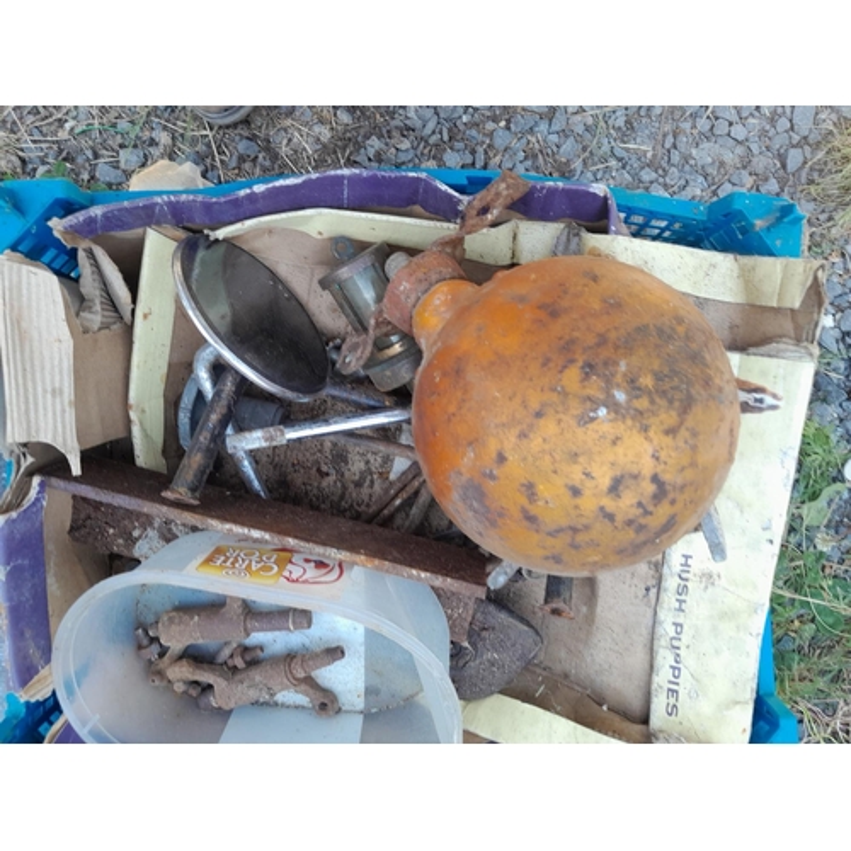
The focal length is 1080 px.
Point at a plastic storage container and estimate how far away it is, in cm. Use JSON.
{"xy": [264, 577], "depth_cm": 53.0}
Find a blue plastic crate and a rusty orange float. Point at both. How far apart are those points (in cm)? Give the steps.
Blue plastic crate: at (685, 217), depth ≈ 59.0 cm
Rusty orange float: at (572, 414), depth ≈ 41.4 cm
Gap across the image ≈ 13.9 cm
Depth gap = 59.0 - 41.4 = 17.6 cm
Total distance = √(gap across the image² + depth gap²) = √(13.9² + 17.6²) = 22.4 cm
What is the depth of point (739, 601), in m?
0.575
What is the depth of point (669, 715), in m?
0.584
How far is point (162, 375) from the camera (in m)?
0.608
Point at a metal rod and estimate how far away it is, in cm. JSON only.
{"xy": [314, 429], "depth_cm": 56.0}
